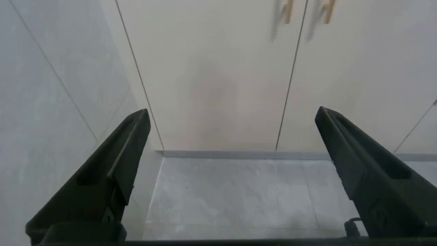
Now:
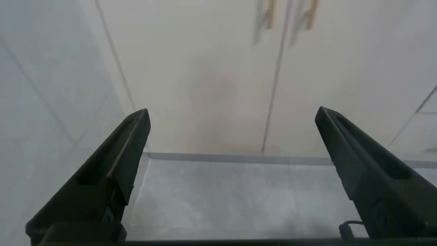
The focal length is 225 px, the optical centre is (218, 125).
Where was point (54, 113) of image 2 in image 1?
[78, 112]
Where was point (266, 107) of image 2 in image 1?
[281, 103]
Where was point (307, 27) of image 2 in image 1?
[326, 21]
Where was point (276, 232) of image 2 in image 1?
[291, 227]
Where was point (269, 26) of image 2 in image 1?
[287, 21]
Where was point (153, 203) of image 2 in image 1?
[168, 200]
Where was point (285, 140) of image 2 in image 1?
[300, 135]
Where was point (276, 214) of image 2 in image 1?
[291, 209]
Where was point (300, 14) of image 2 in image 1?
[318, 9]
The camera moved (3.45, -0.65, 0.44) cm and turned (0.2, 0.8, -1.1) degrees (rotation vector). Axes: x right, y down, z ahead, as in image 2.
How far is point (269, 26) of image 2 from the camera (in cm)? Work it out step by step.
In image 1: (287, 21)
Lens distortion: small
With the camera's turn undone = (287, 21) rotated by (-0.2, -0.8, 1.1) degrees = (285, 24)
Shift in x = 285 - 269 = 16 px
Pixels from centre = 285 - 218 = 67 px
Depth = (focal length · move right - pixels from centre · move ahead) / shift = (225 · 3.45 - 67 · 0.44) / 16 = (776.25 - 29.48) / 16 = 746.77 / 16 = 46.7 cm
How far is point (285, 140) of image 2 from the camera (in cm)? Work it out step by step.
In image 1: (300, 135)
Lens distortion: small
With the camera's turn undone = (300, 135) rotated by (-0.2, -0.8, 1.1) degrees = (296, 137)
Shift in x = 296 - 285 = 11 px
Pixels from centre = 296 - 218 = 78 px
Depth = (focal length · move right - pixels from centre · move ahead) / shift = (225 · 3.45 - 78 · 0.44) / 11 = (776.25 - 34.32) / 11 = 741.93 / 11 = 67.4 cm
